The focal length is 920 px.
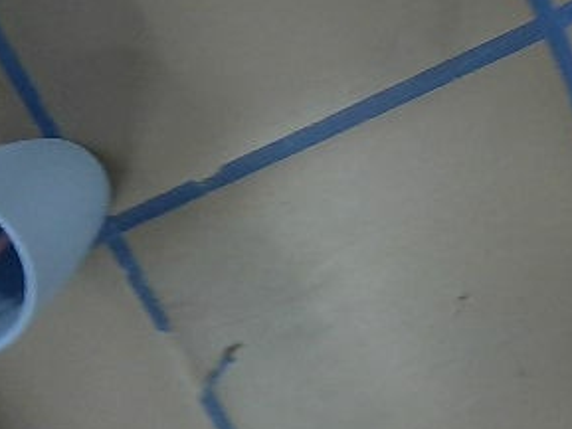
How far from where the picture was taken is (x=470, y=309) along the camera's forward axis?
465 millimetres

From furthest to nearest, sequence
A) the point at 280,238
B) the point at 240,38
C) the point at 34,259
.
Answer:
the point at 280,238 → the point at 240,38 → the point at 34,259

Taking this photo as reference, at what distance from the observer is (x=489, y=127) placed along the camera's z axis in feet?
1.414

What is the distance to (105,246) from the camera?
492mm

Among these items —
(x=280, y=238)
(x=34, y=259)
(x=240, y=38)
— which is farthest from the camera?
(x=280, y=238)

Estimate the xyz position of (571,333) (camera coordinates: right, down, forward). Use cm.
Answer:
(14.5, 6.1, 46.0)

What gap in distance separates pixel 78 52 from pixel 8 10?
38mm

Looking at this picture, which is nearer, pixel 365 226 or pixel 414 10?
pixel 414 10

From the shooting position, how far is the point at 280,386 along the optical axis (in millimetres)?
501

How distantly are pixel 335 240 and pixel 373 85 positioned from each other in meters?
0.082

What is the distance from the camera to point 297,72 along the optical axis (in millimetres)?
440

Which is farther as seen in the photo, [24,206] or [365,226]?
[365,226]

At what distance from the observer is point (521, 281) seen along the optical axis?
17.91 inches

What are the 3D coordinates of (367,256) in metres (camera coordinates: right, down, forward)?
(0.041, 0.021, 0.466)

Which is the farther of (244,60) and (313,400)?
(313,400)

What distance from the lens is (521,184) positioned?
43.8 cm

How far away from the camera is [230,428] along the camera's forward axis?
0.515m

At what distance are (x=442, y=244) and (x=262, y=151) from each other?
3.96 inches

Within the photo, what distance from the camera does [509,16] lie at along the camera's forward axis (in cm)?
41.1

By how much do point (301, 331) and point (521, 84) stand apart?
172 millimetres

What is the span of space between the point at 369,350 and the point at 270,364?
5.4cm

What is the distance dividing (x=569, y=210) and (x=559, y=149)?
1.25 inches

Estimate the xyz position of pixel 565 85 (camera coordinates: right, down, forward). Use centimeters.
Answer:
(13.0, -6.0, 41.7)
